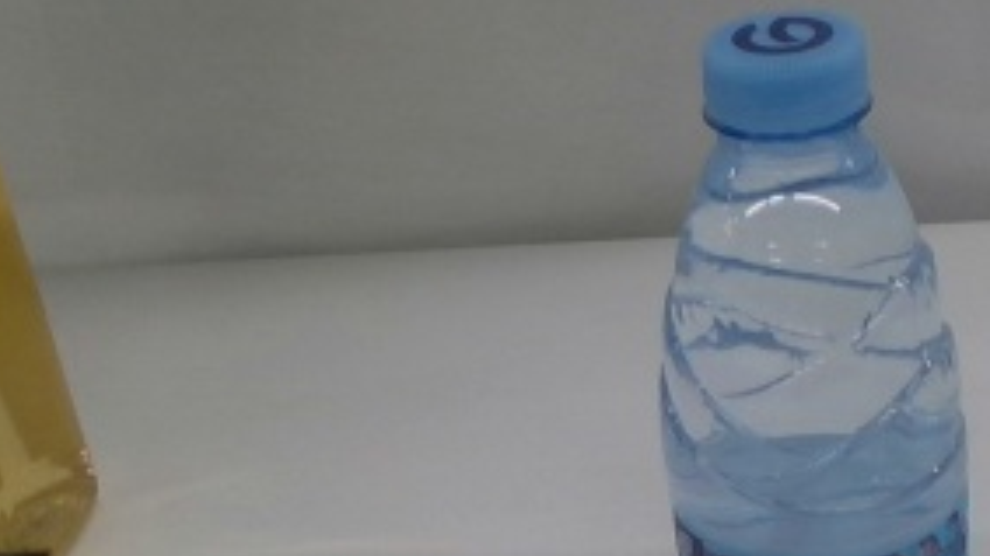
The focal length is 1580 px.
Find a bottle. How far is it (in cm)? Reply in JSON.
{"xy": [813, 403], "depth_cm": 30.6}
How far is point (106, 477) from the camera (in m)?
0.488
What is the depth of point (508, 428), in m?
0.493
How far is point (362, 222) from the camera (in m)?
0.613
